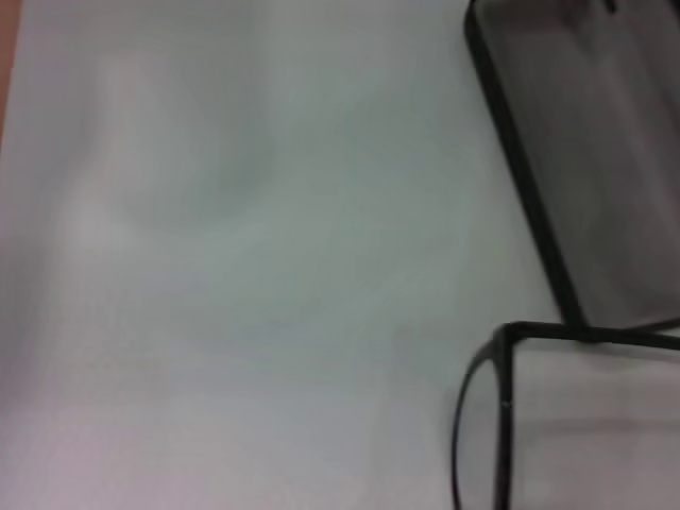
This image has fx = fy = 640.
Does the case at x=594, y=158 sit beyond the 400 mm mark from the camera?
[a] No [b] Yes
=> a
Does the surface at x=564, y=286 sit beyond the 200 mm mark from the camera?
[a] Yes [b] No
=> a
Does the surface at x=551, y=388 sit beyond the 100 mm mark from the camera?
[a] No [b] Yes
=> b
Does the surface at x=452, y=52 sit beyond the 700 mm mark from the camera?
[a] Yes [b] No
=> b
